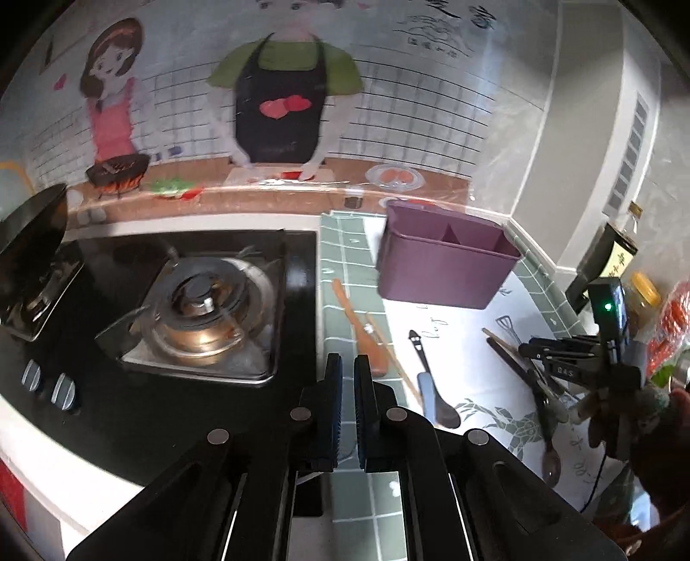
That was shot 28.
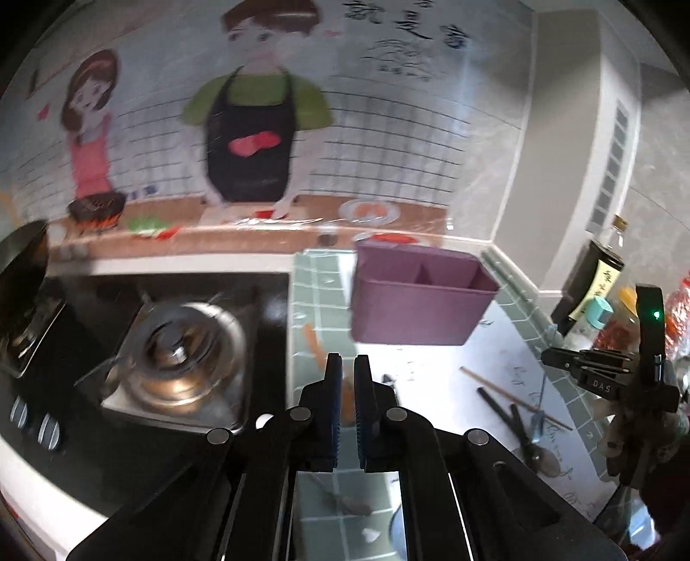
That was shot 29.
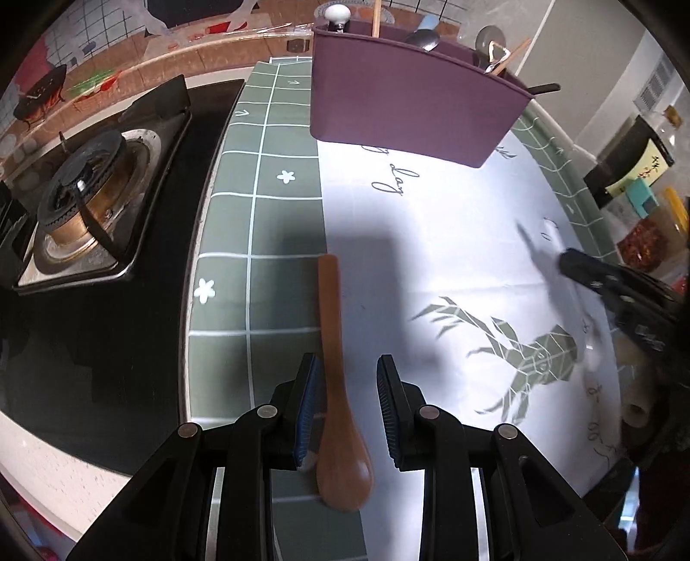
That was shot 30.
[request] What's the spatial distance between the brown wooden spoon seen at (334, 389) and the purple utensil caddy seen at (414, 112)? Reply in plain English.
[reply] Straight-line distance, the brown wooden spoon seen at (334, 389) to the purple utensil caddy seen at (414, 112): 211 mm.
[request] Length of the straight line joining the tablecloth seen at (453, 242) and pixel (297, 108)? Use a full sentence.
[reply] In the real scene, the tablecloth seen at (453, 242) and pixel (297, 108) are separated by 205 mm, point to point.
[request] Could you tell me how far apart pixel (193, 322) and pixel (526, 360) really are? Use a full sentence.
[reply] Pixel (526, 360) lies at a distance from pixel (193, 322) of about 222 mm.
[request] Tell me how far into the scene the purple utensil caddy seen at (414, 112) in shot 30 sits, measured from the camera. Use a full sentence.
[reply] The distance from the camera to the purple utensil caddy seen at (414, 112) in shot 30 is 176 mm.
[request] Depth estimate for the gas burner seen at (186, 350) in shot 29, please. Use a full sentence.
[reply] Relative to the camera, the gas burner seen at (186, 350) in shot 29 sits at a depth of 259 mm.
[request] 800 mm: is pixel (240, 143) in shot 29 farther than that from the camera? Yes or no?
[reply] no
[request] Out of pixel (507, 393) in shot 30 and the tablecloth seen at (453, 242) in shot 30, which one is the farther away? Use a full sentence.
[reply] Seen from the camera, of pixel (507, 393) in shot 30 and the tablecloth seen at (453, 242) in shot 30 the further one is the tablecloth seen at (453, 242) in shot 30.
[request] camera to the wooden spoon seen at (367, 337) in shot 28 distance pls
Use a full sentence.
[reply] The estimated depth of the wooden spoon seen at (367, 337) in shot 28 from the camera is 303 mm.
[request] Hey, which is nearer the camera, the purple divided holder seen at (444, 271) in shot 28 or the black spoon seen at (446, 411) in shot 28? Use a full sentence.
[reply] Between the purple divided holder seen at (444, 271) in shot 28 and the black spoon seen at (446, 411) in shot 28, the lens is nearest to the black spoon.
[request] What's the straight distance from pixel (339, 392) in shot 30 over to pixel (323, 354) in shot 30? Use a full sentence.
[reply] Pixel (339, 392) in shot 30 and pixel (323, 354) in shot 30 sit about 23 mm from each other.
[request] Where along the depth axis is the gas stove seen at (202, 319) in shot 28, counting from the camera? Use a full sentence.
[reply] The gas stove seen at (202, 319) in shot 28 lies at roughly 252 mm from the camera.
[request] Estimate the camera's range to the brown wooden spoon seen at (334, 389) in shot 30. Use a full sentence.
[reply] The brown wooden spoon seen at (334, 389) in shot 30 lies at roughly 129 mm from the camera.
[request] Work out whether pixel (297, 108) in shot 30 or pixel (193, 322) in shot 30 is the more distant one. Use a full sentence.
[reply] Comparing pixel (193, 322) in shot 30 and pixel (297, 108) in shot 30, the more distant object is pixel (297, 108) in shot 30.
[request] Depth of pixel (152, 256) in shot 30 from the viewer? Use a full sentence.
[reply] Along the camera's viewing axis, pixel (152, 256) in shot 30 is 143 mm out.
